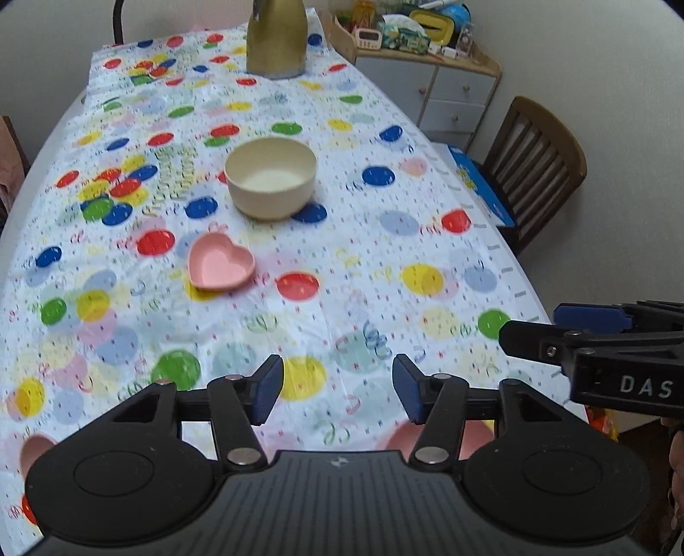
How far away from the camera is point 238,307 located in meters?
0.305

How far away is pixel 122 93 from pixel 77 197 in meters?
0.370

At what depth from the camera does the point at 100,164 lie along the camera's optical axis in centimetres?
39.4

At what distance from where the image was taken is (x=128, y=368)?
25.3 centimetres

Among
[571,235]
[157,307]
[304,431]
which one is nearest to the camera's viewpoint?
[304,431]

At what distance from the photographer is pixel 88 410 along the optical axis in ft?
0.725

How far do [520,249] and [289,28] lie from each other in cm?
90.1

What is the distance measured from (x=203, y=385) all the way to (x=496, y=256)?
381 millimetres

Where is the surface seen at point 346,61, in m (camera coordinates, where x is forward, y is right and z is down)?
(0.683, 0.021, -0.578)

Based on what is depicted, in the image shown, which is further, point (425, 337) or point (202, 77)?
point (202, 77)

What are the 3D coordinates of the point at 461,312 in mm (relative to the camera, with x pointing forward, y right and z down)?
(339, 138, 30)

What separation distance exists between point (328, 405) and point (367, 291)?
0.417 ft

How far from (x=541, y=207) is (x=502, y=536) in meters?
1.028

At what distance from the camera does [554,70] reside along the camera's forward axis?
65.7 centimetres

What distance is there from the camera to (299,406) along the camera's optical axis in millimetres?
264

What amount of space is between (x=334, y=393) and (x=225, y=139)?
40.4 cm

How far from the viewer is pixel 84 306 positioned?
0.898 ft

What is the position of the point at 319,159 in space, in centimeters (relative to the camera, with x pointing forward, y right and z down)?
(44.0, -2.8, -18.1)

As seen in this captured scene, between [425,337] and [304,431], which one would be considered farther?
[425,337]

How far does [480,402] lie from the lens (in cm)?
8.7

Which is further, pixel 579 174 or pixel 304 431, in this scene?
pixel 579 174

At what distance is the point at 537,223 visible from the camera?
81.5 centimetres

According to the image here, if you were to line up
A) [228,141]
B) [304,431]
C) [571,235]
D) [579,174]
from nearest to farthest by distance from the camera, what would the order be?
[304,431]
[228,141]
[579,174]
[571,235]
